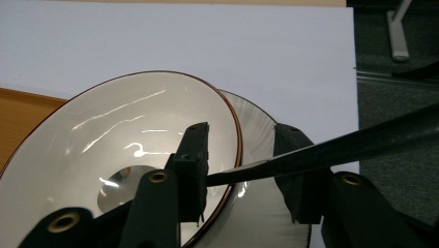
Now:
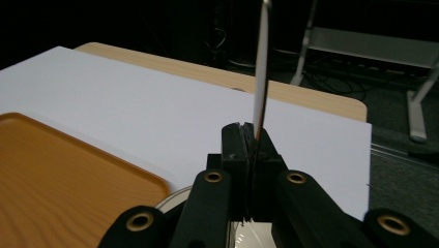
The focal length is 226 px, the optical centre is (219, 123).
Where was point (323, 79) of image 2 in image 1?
hidden
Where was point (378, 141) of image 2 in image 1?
[361, 67]
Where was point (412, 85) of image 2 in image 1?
[391, 5]
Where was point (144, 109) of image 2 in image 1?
[75, 43]
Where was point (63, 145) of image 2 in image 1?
out of view
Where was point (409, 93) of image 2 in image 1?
[389, 14]
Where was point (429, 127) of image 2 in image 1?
[411, 45]
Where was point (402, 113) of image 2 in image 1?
[383, 35]
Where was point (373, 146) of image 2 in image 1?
[356, 73]
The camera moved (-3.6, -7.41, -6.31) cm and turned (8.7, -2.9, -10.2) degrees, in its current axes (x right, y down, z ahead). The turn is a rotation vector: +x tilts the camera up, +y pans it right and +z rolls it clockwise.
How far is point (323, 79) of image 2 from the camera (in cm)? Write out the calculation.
Match in image 1: hidden, so can't triangulate
Depth by eye: about 177.8 cm
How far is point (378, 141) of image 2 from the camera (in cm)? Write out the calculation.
Match in image 1: (361, 67)
Lens distortion: small
Without the rotation = (361, 67) rotated by (-8.7, 2.9, 10.2) degrees = (380, 128)
Parallax in y = 128 - 141 = -13 px
Pixels from centre = 128 - 123 = 5 px
Depth = (focal length * move down - pixels from centre * move ahead) / parallax = (226 * (-7.41) - 5 * (-6.31)) / (-13) = (-1674.66 - (-31.55)) / (-13) = -1643.11 / (-13) = 126.4 cm
